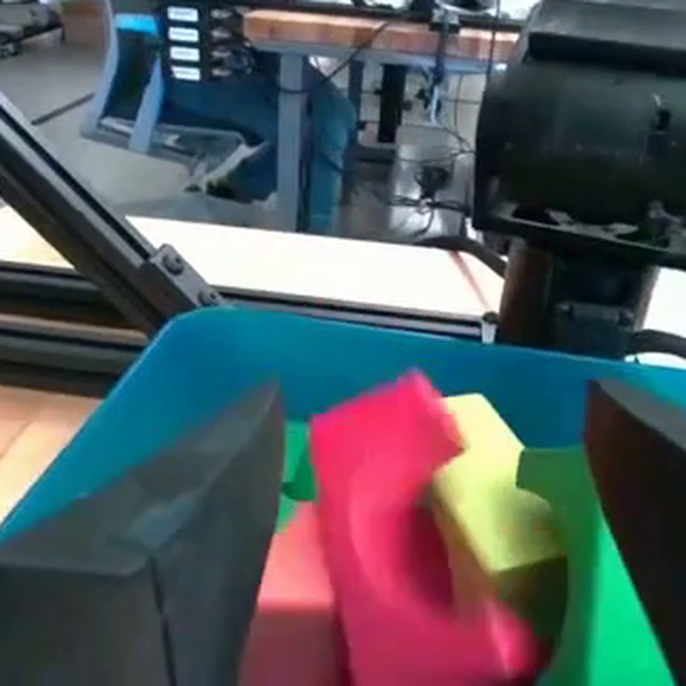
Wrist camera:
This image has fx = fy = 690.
- Suppose something hits the green block located at (x=597, y=557) on the side next to the pink-red block located at (x=396, y=485). Does the green block located at (x=597, y=557) move left or right in the image?
[1] right
[2] left
- 1
- If someone pokes the left side of the yellow block located at (x=502, y=506) from the camera's perspective, does it slide closer or farther with respect to the pink-red block located at (x=396, y=485)?
[1] closer
[2] farther
- 2
